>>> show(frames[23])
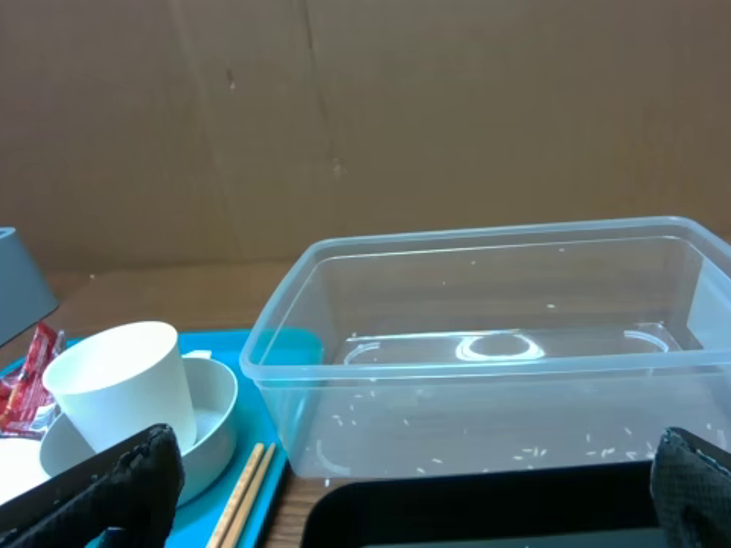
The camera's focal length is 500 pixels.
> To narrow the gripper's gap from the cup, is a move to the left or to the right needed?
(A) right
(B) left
B
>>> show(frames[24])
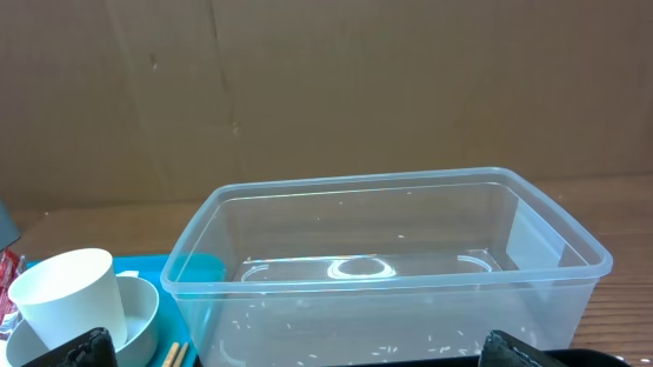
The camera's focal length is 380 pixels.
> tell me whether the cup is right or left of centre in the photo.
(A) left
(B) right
A
